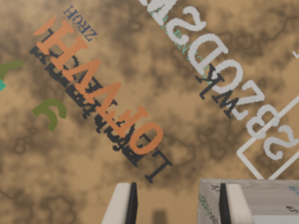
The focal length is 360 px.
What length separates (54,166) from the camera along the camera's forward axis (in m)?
0.189

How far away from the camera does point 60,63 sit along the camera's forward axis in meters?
0.183

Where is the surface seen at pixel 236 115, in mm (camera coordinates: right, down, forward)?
(47, 2, 195)

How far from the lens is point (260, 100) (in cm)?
19.6

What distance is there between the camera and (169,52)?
0.616 ft

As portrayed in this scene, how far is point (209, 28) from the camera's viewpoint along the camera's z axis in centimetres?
18.8

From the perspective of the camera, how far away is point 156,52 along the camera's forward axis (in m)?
0.187

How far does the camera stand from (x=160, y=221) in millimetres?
198

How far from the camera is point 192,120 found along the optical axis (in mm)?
193

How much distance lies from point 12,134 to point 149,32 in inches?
3.36

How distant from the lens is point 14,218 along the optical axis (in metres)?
0.190

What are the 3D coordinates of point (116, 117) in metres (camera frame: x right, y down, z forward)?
(-0.017, 0.003, 0.189)

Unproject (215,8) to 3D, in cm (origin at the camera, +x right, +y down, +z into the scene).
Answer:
(3.5, -5.4, 18.7)
